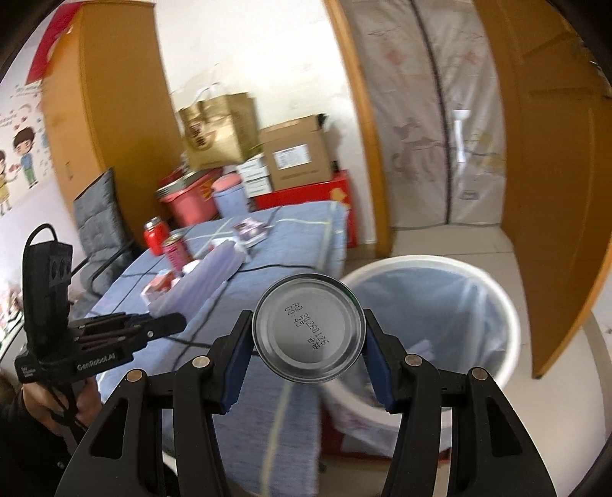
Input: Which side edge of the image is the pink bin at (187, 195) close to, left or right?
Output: Left.
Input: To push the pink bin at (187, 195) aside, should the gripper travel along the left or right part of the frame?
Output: Left.
